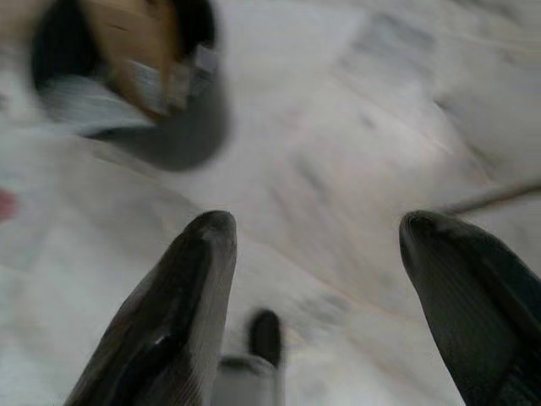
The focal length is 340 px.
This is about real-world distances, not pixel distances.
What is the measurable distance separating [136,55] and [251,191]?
310mm

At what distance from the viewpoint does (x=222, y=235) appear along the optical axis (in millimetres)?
80

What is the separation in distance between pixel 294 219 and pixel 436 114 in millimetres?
410

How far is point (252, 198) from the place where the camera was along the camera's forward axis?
26.88 inches

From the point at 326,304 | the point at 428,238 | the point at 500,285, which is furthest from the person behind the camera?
the point at 326,304

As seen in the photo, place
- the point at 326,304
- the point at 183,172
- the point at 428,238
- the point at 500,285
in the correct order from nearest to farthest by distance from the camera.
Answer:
1. the point at 500,285
2. the point at 428,238
3. the point at 326,304
4. the point at 183,172

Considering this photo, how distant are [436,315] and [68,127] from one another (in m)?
0.49

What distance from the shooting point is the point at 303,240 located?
0.66 meters

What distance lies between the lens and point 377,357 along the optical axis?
24.58 inches

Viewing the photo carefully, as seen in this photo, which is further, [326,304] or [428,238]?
[326,304]

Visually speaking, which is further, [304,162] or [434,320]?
[304,162]

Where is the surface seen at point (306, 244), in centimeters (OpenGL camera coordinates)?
(7.2, -8.6, -65.8)

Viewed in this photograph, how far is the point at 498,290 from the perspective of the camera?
0.197ft

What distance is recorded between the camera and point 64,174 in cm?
81.0

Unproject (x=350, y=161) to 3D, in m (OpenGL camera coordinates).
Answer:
(0.163, 0.076, -0.684)

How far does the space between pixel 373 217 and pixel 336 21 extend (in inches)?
17.93

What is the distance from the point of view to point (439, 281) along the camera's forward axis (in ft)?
0.26

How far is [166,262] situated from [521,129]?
99.3 centimetres

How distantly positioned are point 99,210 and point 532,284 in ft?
2.81

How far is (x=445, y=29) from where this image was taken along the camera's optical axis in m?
0.81

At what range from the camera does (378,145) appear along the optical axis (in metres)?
0.69

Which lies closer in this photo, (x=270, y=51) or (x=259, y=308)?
(x=259, y=308)

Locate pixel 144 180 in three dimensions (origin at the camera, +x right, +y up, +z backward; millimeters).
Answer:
(-283, 44, -781)
